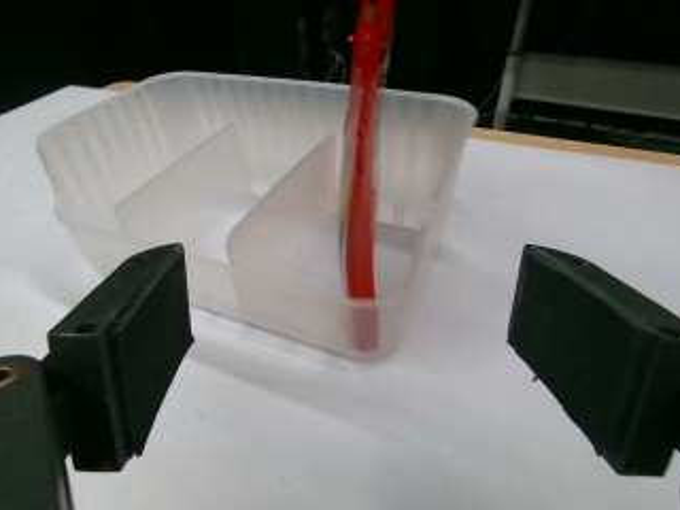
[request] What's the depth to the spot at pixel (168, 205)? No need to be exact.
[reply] Maybe 29 centimetres.
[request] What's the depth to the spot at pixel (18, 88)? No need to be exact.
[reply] Maybe 101 centimetres.
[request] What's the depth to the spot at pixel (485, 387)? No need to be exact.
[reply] Maybe 23 centimetres.
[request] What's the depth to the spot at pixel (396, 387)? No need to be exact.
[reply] Maybe 23 centimetres.
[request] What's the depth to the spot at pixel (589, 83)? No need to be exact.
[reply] Maybe 150 centimetres.
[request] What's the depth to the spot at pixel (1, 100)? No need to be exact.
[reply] Maybe 98 centimetres.
